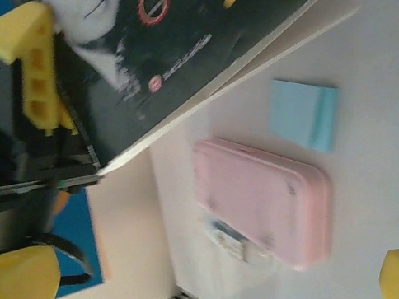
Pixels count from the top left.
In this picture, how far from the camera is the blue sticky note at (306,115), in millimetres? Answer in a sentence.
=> The distance between the lens and the blue sticky note at (306,115) is 268 millimetres.
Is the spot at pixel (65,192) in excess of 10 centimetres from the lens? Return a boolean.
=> True
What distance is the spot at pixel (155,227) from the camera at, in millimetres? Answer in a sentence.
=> Looking through the camera, the spot at pixel (155,227) is about 718 millimetres away.
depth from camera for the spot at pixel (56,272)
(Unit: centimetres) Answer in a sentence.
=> The range from the camera to the spot at pixel (56,272) is 9.7 centimetres.
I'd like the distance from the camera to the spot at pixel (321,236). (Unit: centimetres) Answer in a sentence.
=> The spot at pixel (321,236) sits 26.7 centimetres from the camera.
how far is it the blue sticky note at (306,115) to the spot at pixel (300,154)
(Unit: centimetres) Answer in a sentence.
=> As the crow flies, the blue sticky note at (306,115) to the spot at pixel (300,154) is 3.7 centimetres.
